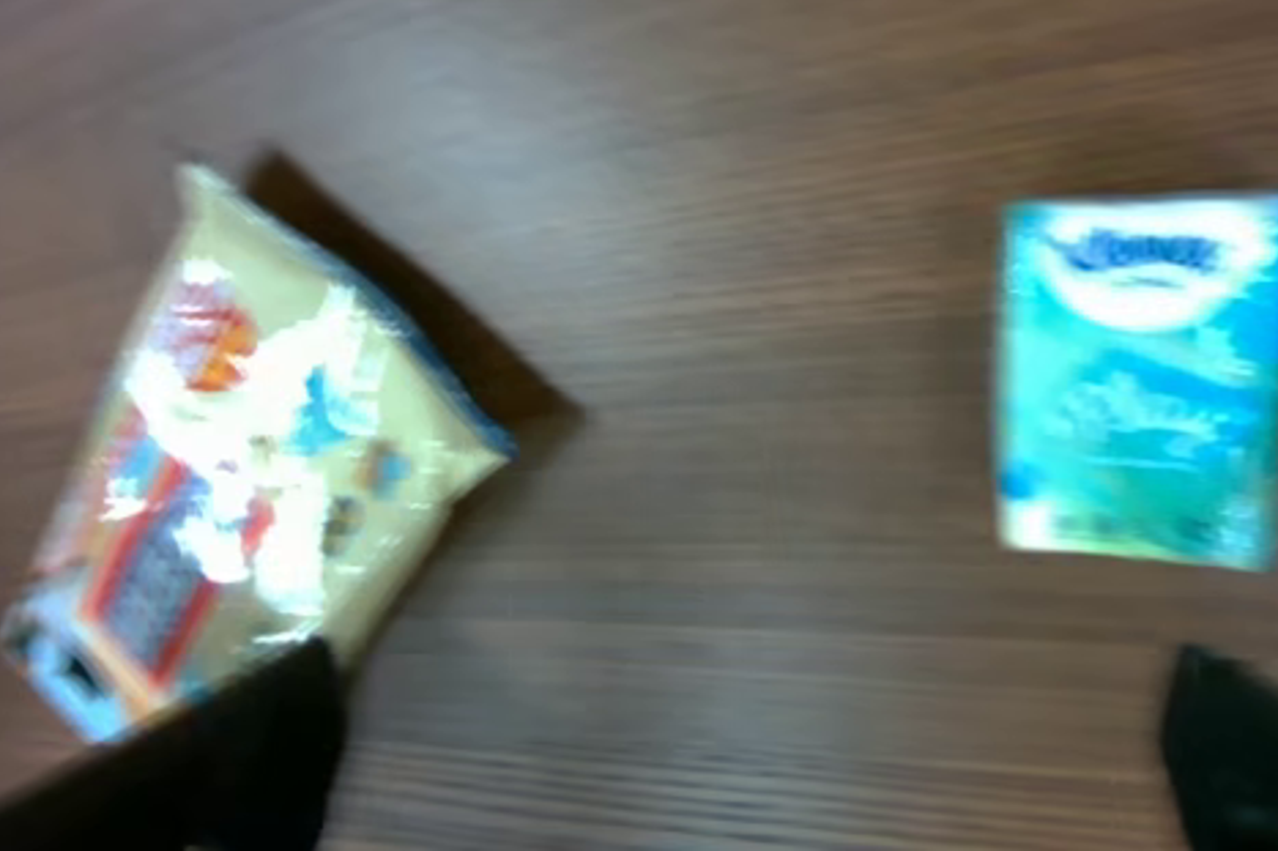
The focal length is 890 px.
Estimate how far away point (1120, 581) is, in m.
0.208
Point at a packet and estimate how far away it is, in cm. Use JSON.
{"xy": [288, 441], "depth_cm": 25.8}
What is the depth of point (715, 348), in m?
0.232
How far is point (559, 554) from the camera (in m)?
0.261
